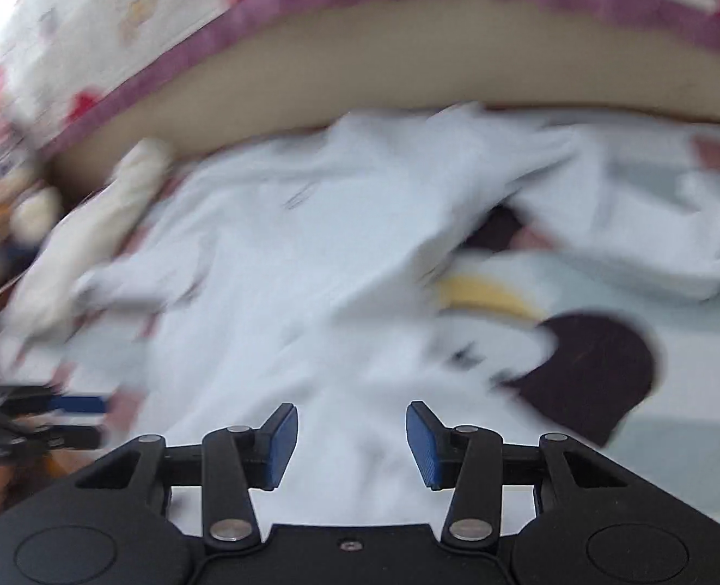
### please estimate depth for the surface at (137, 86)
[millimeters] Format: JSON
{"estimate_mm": 588}

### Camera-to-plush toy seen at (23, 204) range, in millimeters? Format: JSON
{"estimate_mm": 675}

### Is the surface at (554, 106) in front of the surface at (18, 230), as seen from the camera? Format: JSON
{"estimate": true}

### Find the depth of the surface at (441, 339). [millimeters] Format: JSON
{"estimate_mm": 299}

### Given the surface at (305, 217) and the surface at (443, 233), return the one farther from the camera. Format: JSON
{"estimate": "surface at (305, 217)"}

